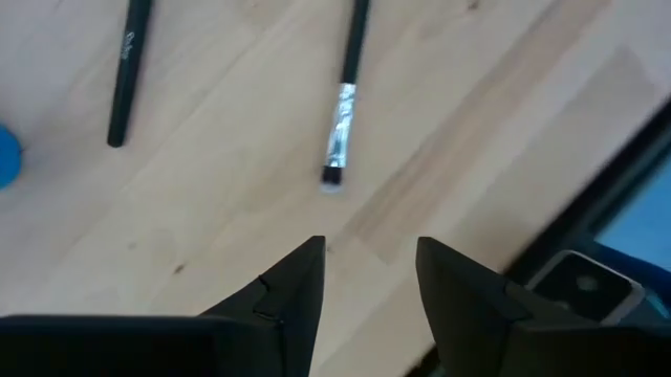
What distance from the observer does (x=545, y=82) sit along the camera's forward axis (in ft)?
0.606

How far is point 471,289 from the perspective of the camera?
7.0 centimetres

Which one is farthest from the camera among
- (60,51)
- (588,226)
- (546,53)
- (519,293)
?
(588,226)

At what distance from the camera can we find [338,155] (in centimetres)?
17.1

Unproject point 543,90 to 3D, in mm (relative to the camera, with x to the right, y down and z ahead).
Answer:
(113, -56, 186)

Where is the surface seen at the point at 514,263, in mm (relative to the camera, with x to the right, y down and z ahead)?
(107, 44, 206)

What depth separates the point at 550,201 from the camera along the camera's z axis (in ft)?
0.657

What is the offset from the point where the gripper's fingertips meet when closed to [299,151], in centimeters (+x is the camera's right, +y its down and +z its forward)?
(-3.0, -3.9, 6.1)

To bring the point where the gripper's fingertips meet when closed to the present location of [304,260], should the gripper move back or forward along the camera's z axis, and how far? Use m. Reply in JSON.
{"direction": "back", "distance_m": 0.025}

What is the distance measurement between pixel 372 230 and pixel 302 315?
116 millimetres

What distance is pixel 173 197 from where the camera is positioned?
0.165m

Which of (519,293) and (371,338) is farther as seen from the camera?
(371,338)

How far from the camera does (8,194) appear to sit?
154mm

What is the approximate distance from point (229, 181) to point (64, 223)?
0.260 ft

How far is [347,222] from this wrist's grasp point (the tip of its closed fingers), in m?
0.073

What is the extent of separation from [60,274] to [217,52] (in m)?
0.132

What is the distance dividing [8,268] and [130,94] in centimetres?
10.2

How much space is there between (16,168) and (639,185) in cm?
33.1

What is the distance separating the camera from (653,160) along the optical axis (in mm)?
204

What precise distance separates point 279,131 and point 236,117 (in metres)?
0.021

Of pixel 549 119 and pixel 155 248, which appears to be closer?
pixel 155 248

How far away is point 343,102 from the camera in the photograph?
0.166m

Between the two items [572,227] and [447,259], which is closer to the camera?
[447,259]

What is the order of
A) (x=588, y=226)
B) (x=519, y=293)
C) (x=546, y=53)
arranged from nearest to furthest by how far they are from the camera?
1. (x=519, y=293)
2. (x=546, y=53)
3. (x=588, y=226)

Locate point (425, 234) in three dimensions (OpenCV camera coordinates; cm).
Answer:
(4.9, 2.4, 19.1)

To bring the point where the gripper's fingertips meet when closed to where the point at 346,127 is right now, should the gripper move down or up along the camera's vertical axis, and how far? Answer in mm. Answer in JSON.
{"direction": "up", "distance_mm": 51}

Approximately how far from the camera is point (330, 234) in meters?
0.182
